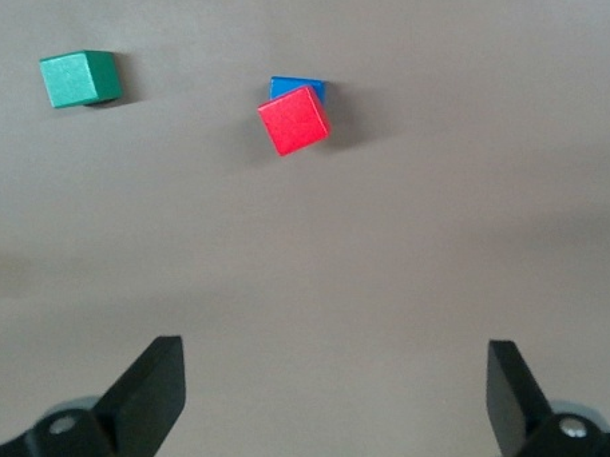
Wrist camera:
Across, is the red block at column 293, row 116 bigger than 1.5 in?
yes
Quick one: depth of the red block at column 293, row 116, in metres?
0.465 m
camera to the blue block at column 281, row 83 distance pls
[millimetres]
507 mm
